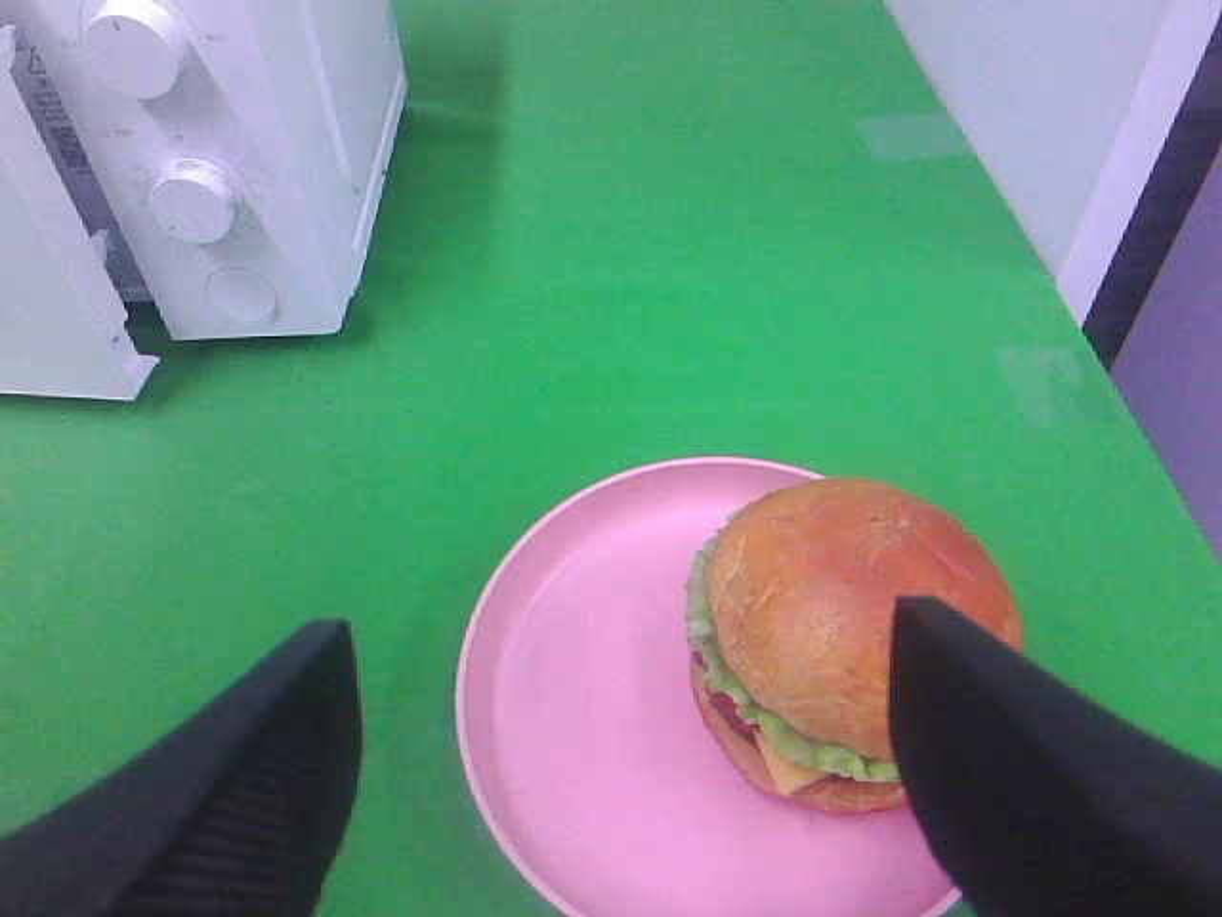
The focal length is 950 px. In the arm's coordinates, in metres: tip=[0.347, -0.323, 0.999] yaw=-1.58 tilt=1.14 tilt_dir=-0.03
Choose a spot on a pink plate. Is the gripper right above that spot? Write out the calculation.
Pink plate: at (604, 788)
Going straight down, the gripper lands: below the image
Error right in the image ≈ 0.013 m
Error up in the image ≈ 0.095 m
Image right, in the arm's axes = (cos(yaw), sin(yaw)) = (cos(-1.58), sin(-1.58)) = (-0.009, -1.000)
Image up, in the arm's axes = (-sin(yaw), cos(yaw)) = (1.000, -0.009)
Move = error right × image right + error up × image up = 0.013 × (-0.009, -1.000) + 0.095 × (1.000, -0.009) = (0.095, -0.014) m
Target = tip + move = (0.347, -0.323) + (0.095, -0.014) = (0.442, -0.337) m
Distance to move = √(0.095² + (-0.014)²) = 0.096 m
Lined up (within 0.02 m)? 0.096 ≥ 0.02, so no
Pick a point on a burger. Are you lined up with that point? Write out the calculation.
Burger: at (795, 587)
Going straight down, the gripper lands: below the image
Error right in the image ≈ 0.071 m
Error up in the image ≈ 0.120 m
Image right, in the arm's axes = (cos(yaw), sin(yaw)) = (cos(-1.58), sin(-1.58)) = (-0.009, -1.000)
Image up, in the arm's axes = (-sin(yaw), cos(yaw)) = (1.000, -0.009)
Move = error right × image right + error up × image up = 0.071 × (-0.009, -1.000) + 0.120 × (1.000, -0.009) = (0.119, -0.072) m
Target = tip + move = (0.347, -0.323) + (0.119, -0.072) = (0.466, -0.395) m
Distance to move = √(0.119² + (-0.072)²) = 0.139 m
Lined up (within 0.02 m)? 0.139 ≥ 0.02, so no
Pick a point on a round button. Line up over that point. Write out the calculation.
Round button: at (193, 199)
Going straight down, the gripper lands: below the image
Error right in the image ≈ -0.178 m
Error up in the image ≈ 0.319 m
Image right, in the arm's axes = (cos(yaw), sin(yaw)) = (cos(-1.58), sin(-1.58)) = (-0.009, -1.000)
Image up, in the arm's axes = (-sin(yaw), cos(yaw)) = (1.000, -0.009)
Move = error right × image right + error up × image up = -0.178 × (-0.009, -1.000) + 0.319 × (1.000, -0.009) = (0.321, 0.175) m
Target = tip + move = (0.347, -0.323) + (0.321, 0.175) = (0.668, -0.148) m
Distance to move = √(0.321² + 0.175²) = 0.366 m
Lined up to begin with (within 0.02 m)? 0.366 ≥ 0.02, so no
